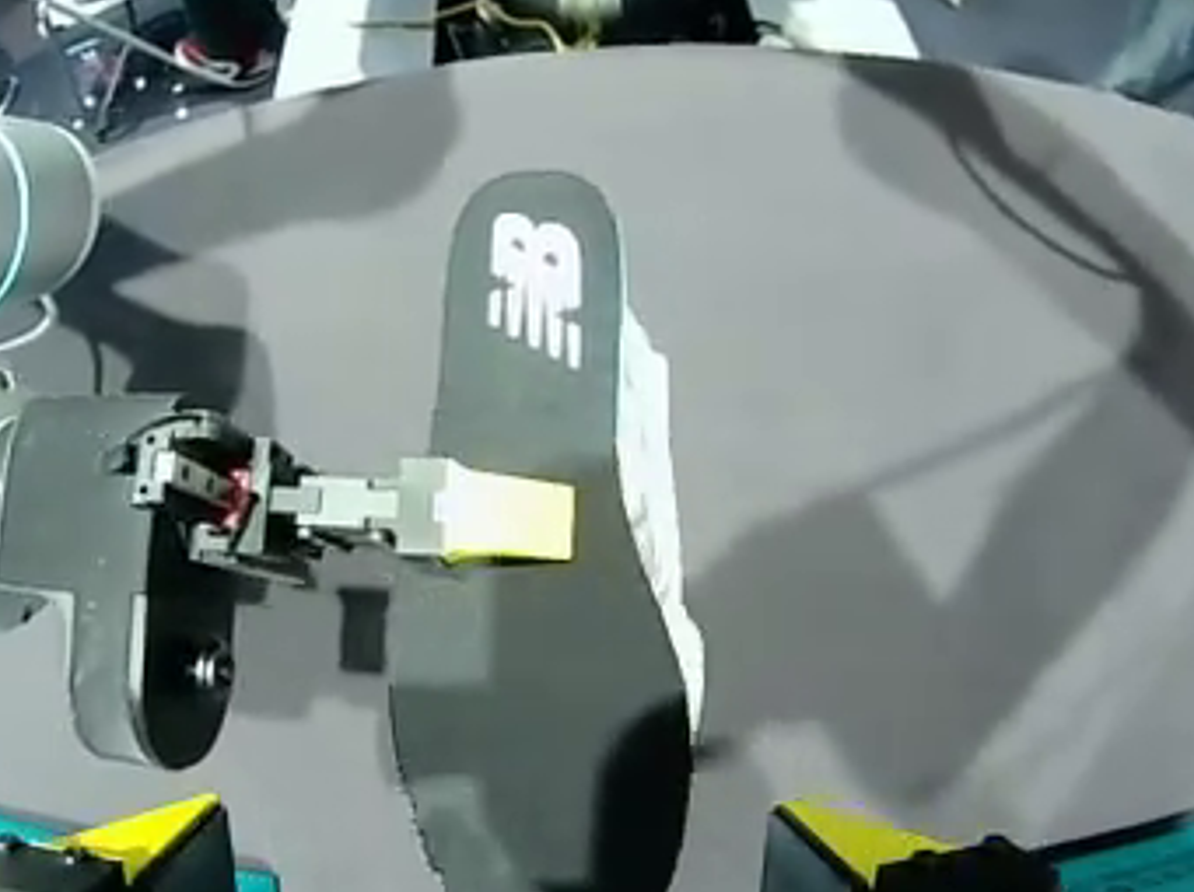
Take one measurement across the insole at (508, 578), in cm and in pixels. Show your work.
True size ~ 7.2 cm
Opposite edges: (397, 595), (640, 560)
Size in the image = sqrt((640 - 397)**2 + (595 - 560)**2) = 246 px
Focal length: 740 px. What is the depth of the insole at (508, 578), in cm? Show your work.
Depth = focal length * true size / size in the image = 740 * 7.2 / 246 = 21.7 cm
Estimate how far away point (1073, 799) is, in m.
0.373
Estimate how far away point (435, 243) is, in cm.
48.3
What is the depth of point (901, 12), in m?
1.262
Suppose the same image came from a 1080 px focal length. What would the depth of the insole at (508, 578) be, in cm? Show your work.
Depth = focal length * true size / size in the image = 1080 * 7.2 / 246 = 31.6 cm
